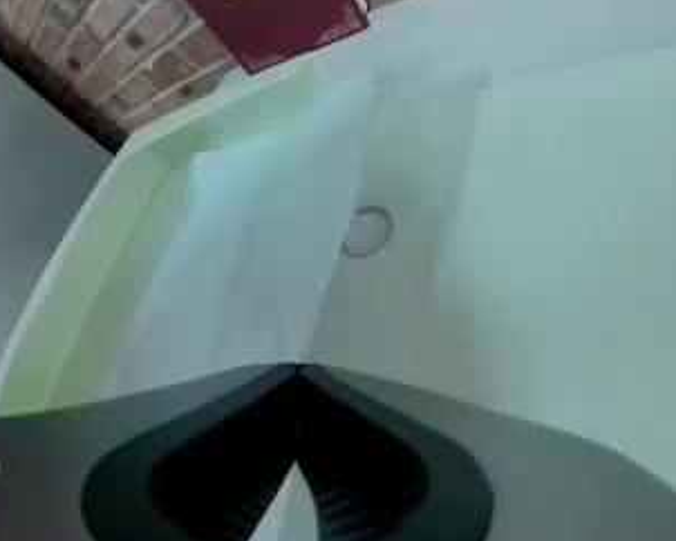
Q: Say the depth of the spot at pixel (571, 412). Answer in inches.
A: approx. 3.9 inches
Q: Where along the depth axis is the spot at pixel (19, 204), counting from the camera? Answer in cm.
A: approx. 42.3 centimetres
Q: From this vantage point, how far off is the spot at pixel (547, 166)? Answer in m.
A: approx. 0.132 metres
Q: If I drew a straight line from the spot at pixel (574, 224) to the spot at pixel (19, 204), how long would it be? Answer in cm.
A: approx. 70.4 centimetres
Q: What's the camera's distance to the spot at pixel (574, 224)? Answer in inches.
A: approx. 4.7 inches
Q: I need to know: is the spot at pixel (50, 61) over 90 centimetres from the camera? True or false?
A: false
